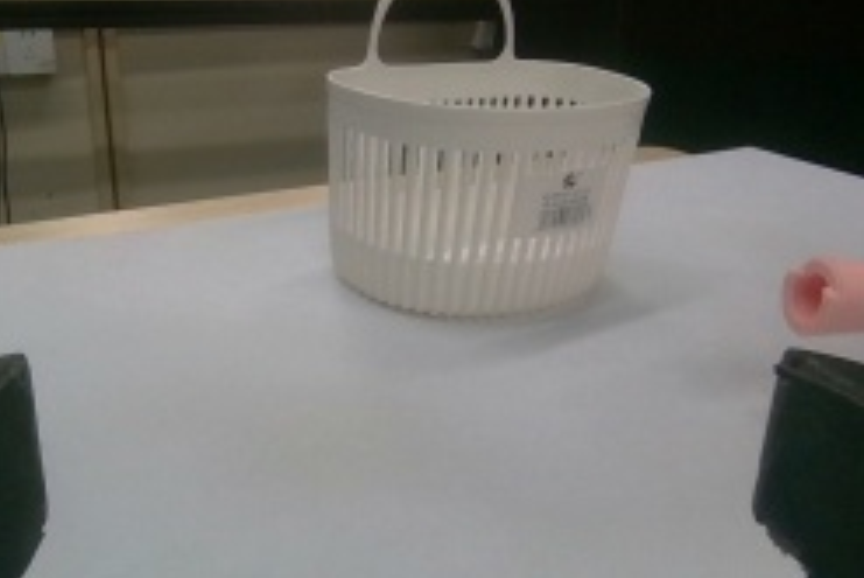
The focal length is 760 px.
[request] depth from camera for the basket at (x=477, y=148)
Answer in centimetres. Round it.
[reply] 32cm
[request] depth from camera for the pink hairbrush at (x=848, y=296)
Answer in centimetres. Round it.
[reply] 26cm
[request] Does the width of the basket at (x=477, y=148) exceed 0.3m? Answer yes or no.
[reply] No
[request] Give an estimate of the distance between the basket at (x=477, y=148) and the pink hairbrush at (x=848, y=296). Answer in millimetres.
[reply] 145mm
